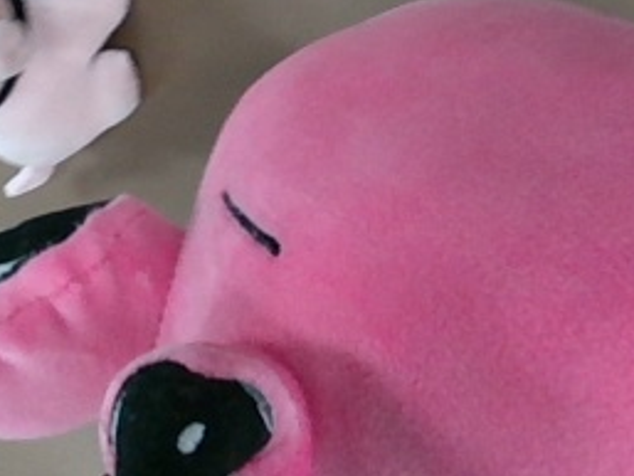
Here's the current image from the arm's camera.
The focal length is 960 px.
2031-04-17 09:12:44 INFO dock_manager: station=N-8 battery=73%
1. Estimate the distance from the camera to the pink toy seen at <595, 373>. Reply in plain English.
The pink toy seen at <595, 373> sits about 18.2 cm away.
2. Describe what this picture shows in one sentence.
A close-up of a large bright pink plush toy with black markings, with a paler pink soft toy partly visible at the top left on a brownish-grey surface.
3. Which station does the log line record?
Station N-8
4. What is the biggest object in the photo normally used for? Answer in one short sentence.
It is used for cuddling and playing.
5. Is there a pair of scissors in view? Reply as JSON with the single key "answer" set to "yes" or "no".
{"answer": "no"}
